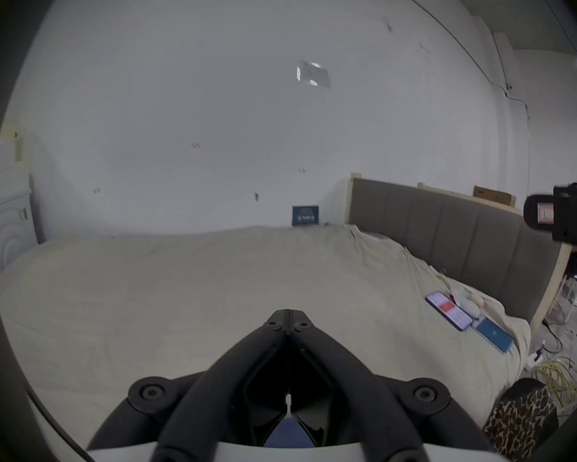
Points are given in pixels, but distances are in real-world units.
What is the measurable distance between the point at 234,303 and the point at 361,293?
35.9 cm

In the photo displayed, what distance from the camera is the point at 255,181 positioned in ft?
3.537

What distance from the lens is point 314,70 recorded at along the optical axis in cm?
95.7

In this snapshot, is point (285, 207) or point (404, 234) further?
point (285, 207)

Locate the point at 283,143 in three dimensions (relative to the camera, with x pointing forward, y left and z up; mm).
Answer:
(1060, 30, 496)

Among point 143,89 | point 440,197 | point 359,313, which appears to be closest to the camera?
point 359,313

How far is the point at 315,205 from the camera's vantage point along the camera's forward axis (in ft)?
4.070

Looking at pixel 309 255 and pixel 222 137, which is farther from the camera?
pixel 222 137

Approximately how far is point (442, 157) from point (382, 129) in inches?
36.89

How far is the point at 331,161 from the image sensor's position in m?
1.187

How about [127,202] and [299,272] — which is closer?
[299,272]

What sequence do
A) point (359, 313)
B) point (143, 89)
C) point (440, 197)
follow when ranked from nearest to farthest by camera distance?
point (359, 313) → point (440, 197) → point (143, 89)

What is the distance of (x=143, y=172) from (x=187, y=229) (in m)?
0.412

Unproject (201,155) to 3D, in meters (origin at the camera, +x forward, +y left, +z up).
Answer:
(0.938, 0.464, 0.398)

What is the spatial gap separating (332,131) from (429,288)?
1028mm

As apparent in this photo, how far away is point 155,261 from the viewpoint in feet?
2.115

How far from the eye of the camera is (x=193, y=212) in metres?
1.014

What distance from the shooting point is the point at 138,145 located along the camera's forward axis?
800 millimetres

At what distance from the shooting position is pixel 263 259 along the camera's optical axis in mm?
738

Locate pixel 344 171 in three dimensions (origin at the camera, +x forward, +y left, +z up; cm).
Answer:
(123.3, -36.7, 38.8)

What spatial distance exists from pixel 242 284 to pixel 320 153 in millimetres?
917

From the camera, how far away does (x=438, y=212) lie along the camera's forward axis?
0.617 meters

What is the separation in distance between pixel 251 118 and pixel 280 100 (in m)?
0.202
